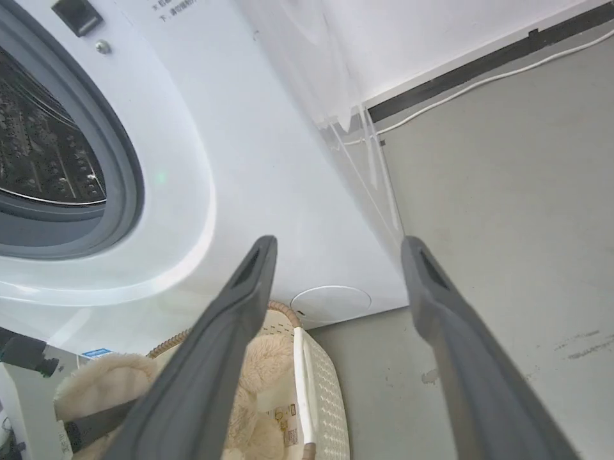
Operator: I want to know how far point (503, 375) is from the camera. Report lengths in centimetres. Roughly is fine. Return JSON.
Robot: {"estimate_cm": 6}
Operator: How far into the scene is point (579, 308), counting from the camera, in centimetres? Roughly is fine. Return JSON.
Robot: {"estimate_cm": 36}
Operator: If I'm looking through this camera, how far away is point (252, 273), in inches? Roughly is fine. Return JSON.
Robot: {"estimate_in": 4}
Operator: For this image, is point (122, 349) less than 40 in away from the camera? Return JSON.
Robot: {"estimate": true}
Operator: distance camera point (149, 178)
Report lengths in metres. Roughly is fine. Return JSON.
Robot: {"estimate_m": 0.30}
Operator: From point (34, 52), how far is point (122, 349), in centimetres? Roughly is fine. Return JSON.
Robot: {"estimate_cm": 50}
